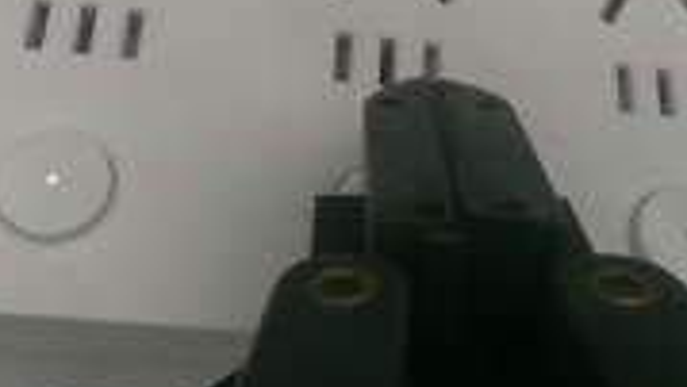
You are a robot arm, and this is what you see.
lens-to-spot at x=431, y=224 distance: 73 millimetres
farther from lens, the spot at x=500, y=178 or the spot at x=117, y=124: the spot at x=117, y=124
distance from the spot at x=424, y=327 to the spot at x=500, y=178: 15 millimetres
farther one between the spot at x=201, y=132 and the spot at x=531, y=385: the spot at x=201, y=132
